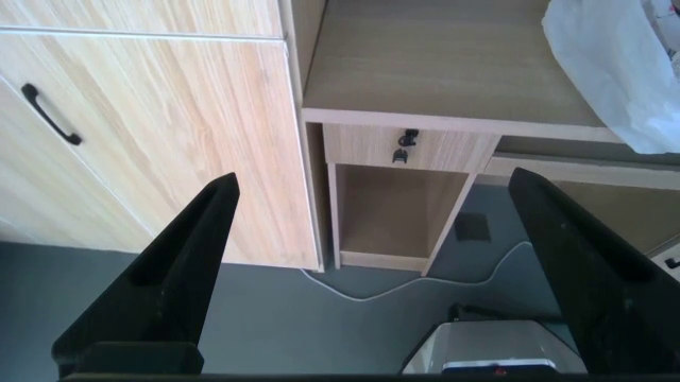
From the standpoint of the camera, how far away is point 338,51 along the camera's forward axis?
554 millimetres

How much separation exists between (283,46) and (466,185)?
0.416 m

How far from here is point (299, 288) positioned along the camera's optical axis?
1002 millimetres

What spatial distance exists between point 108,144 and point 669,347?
0.689 meters

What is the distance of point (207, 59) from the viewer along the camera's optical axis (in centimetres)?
42.3

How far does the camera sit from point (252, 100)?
472 mm

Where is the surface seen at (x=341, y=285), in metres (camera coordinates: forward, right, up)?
(1.004, 0.010, -0.258)

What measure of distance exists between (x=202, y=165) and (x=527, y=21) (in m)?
0.637

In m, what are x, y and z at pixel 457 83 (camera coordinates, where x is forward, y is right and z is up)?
(0.511, 0.180, 0.174)

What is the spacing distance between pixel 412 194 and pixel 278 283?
480 mm

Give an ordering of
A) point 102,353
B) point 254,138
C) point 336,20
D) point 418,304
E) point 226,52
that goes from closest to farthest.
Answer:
point 102,353 → point 226,52 → point 254,138 → point 336,20 → point 418,304

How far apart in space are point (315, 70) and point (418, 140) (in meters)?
0.193

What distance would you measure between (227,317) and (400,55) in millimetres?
810

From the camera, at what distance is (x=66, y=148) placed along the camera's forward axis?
59.1 centimetres

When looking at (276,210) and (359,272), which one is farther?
(359,272)

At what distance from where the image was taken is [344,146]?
552mm

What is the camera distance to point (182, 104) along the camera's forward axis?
48.5 cm

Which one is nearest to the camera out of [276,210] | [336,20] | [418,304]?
[336,20]

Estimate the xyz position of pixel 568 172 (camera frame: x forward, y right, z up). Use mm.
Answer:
(555, 380, 43)

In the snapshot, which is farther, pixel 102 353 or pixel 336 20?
pixel 336 20

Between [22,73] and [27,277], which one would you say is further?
[27,277]

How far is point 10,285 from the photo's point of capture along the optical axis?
3.353 feet

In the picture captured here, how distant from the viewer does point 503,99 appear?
0.492m
